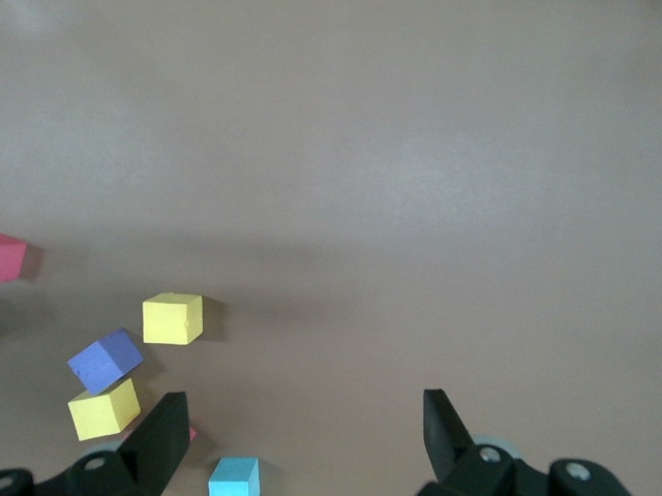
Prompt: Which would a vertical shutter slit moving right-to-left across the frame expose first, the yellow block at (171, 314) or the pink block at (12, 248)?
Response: the yellow block

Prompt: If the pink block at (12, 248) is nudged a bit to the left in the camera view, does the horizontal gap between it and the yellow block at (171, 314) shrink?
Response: no

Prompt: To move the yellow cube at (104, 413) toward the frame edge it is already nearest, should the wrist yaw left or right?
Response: right

